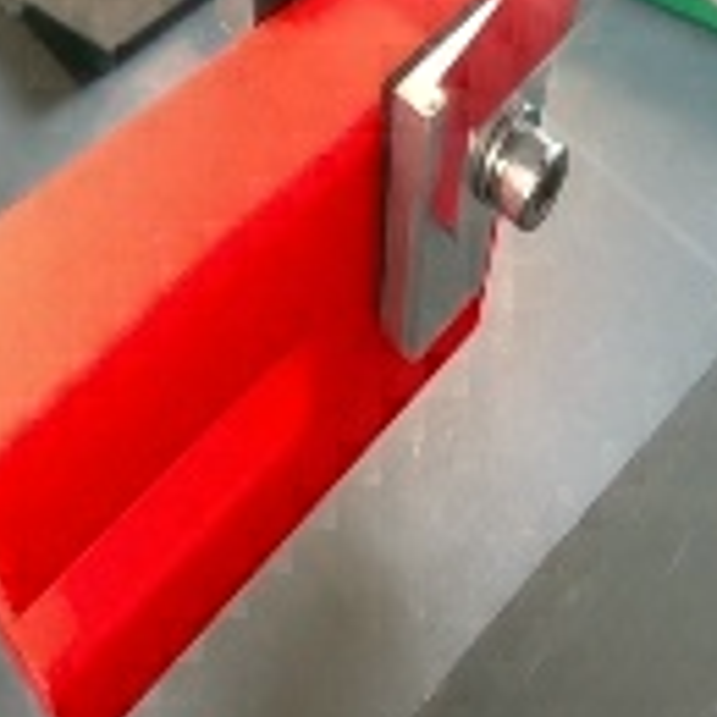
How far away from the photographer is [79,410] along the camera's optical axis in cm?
9.8

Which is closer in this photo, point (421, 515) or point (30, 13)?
point (421, 515)

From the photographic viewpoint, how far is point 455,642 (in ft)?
0.71

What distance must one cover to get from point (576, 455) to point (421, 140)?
14.3 centimetres

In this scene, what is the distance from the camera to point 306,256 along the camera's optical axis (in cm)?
11.9

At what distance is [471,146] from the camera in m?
0.12

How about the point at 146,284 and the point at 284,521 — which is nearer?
the point at 146,284

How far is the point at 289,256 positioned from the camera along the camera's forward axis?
11.6 cm

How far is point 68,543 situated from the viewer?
10.6 cm

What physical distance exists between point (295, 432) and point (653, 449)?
127 millimetres

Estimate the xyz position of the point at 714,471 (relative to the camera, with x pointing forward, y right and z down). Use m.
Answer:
(0.206, 0.084, 0.020)

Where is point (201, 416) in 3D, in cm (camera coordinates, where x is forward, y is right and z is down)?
(11.6, -2.1, 0.6)

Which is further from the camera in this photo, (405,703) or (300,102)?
(405,703)

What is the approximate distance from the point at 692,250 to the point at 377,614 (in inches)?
5.42

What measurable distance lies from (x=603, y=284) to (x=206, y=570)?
0.17 m

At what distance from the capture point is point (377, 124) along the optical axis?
0.12m

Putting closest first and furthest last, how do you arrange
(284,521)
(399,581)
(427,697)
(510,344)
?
(284,521) → (427,697) → (399,581) → (510,344)

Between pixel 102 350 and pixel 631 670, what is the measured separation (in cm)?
11.8

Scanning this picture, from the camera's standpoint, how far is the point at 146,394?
105 mm

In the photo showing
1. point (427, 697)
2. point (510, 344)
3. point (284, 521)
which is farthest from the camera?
point (510, 344)

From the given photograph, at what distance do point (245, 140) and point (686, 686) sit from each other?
10.8cm

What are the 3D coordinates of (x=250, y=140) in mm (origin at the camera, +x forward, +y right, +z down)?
(116, -15, -22)

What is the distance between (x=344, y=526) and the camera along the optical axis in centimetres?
23.1
